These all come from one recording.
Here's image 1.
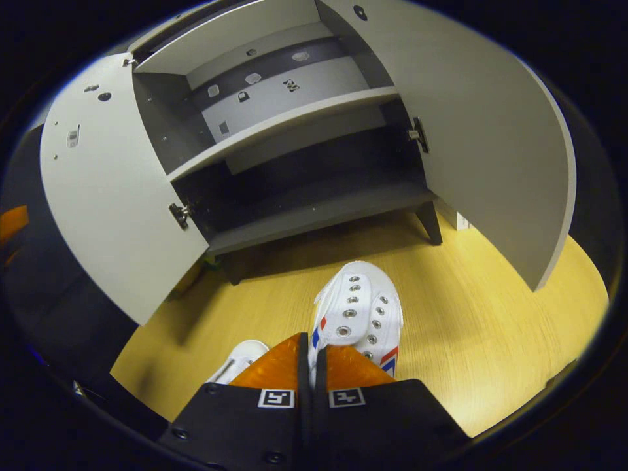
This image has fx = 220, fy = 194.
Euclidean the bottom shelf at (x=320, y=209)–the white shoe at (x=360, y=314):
280 mm
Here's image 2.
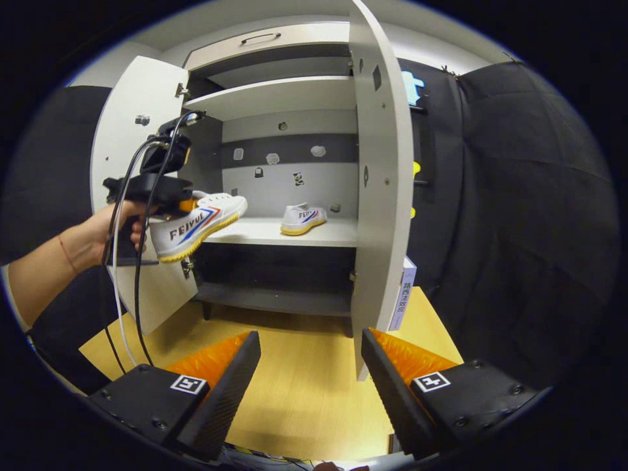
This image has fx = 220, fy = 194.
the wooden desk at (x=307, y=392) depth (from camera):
339 mm
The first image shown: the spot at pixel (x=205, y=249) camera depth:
403 mm
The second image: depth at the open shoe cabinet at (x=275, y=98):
472 mm
